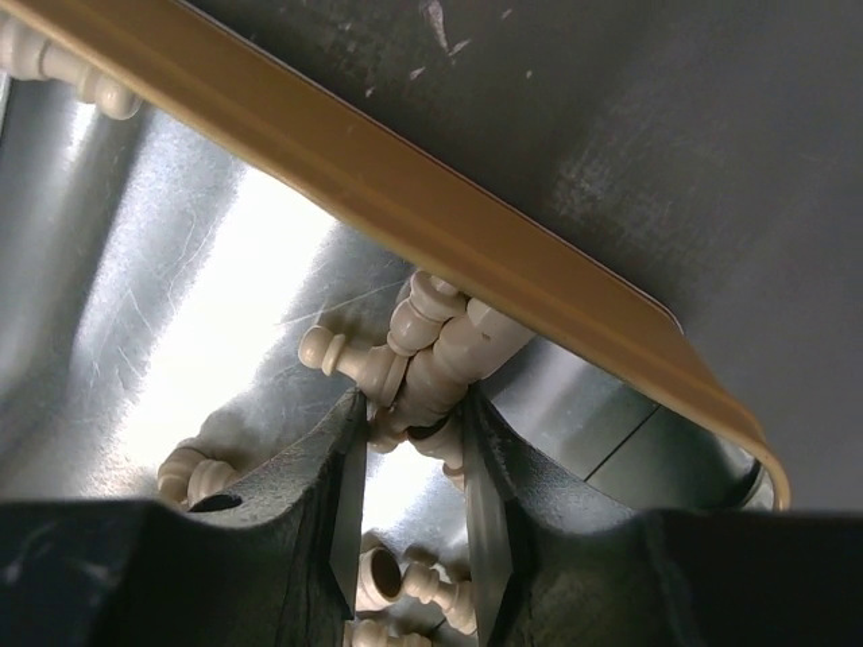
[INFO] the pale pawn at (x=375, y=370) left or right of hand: left
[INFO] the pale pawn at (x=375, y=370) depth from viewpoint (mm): 137
